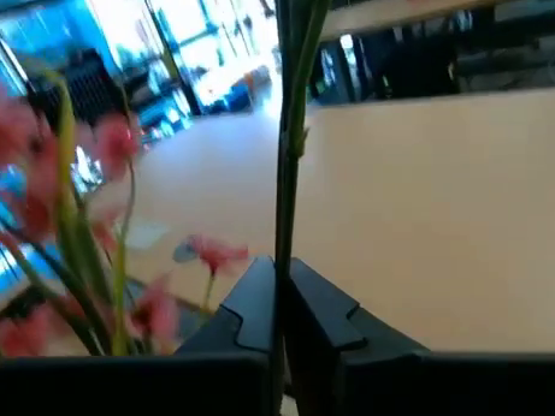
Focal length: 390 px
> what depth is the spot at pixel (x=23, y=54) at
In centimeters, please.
312.5 cm
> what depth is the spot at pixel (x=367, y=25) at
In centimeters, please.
206.2 cm
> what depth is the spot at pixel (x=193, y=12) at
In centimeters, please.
373.1 cm
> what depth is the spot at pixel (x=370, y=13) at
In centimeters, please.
229.6 cm
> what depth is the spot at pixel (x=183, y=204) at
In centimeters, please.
90.4 cm
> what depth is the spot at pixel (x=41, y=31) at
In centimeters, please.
318.0 cm
